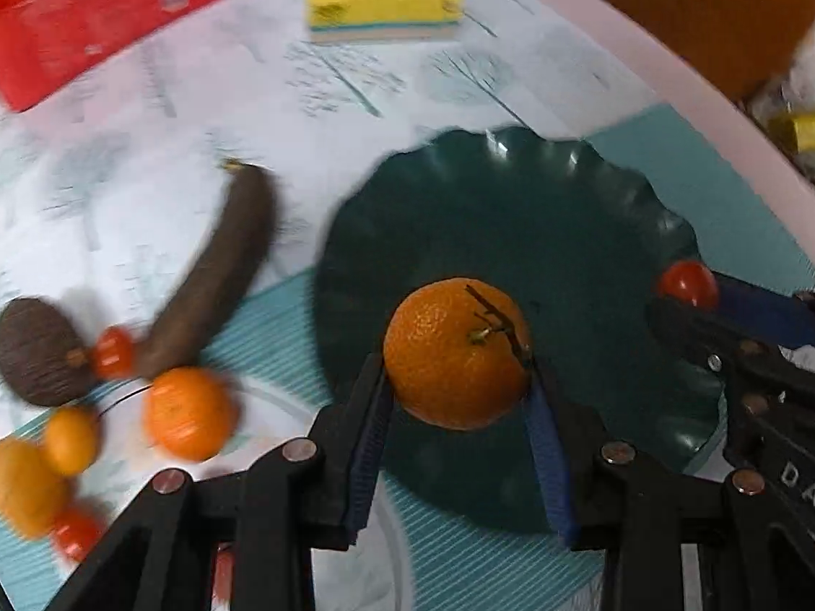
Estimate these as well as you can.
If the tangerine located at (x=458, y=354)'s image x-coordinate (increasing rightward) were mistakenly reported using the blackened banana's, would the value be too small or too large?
Too small
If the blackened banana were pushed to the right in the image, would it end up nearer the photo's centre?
Yes
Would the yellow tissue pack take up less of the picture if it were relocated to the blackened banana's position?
No
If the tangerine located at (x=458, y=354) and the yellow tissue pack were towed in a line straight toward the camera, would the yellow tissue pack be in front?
No
